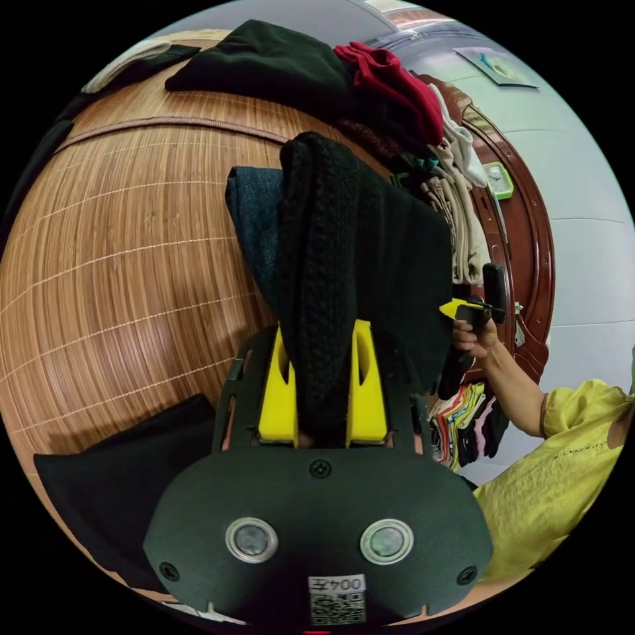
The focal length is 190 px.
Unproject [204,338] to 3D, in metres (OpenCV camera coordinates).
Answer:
(-0.100, 0.013, 0.145)

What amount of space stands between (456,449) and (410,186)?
3.417ft

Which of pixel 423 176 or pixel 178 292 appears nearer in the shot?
pixel 178 292

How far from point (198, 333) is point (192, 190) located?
13.8 cm

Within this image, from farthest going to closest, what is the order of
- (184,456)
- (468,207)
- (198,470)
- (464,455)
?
(464,455) → (468,207) → (184,456) → (198,470)

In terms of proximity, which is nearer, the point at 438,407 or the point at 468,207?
the point at 468,207

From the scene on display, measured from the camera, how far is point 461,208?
0.335 metres

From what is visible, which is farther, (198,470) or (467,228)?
(467,228)

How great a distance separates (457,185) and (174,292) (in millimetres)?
608

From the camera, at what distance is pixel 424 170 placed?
36.3 cm

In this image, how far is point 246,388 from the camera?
75 mm

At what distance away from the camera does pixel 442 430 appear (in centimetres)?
65.3

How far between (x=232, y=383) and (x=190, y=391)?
0.098 meters

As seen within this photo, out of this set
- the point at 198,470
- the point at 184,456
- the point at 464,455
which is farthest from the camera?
the point at 464,455

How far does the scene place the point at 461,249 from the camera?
0.353 metres

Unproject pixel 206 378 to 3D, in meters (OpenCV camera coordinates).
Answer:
(-0.100, 0.048, 0.144)

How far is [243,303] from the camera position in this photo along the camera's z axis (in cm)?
17.0

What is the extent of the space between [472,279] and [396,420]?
48.4cm

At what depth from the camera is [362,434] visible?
6.1 centimetres

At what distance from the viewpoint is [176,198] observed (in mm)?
119

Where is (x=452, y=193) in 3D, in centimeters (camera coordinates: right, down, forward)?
(34.4, -33.5, 33.5)

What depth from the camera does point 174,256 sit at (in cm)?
12.5
